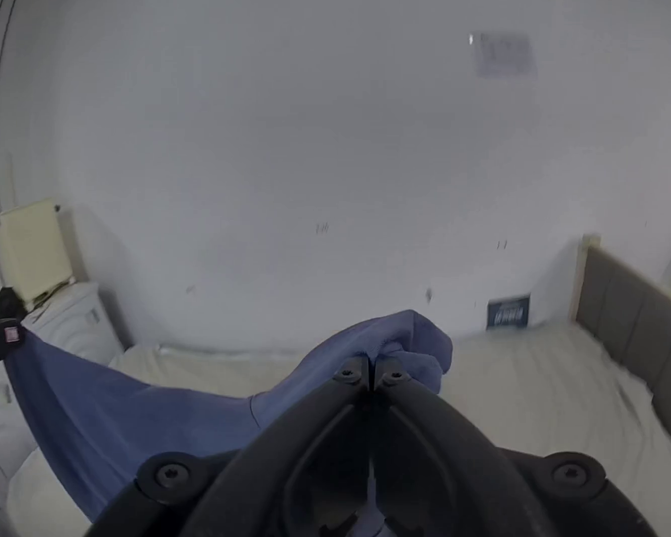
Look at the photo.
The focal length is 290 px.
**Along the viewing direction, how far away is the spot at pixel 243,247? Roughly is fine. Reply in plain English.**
The camera is separated from the spot at pixel 243,247 by 104 cm.

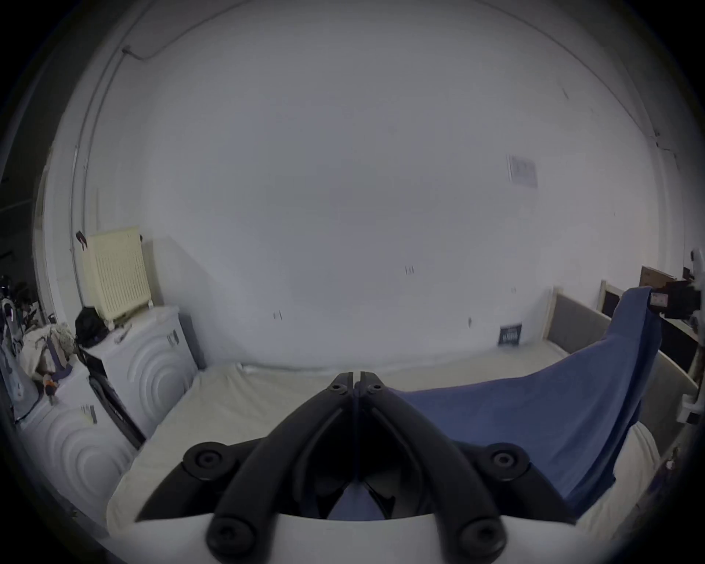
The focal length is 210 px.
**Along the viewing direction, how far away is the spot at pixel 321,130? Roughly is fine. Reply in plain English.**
The camera is separated from the spot at pixel 321,130 by 76 cm.

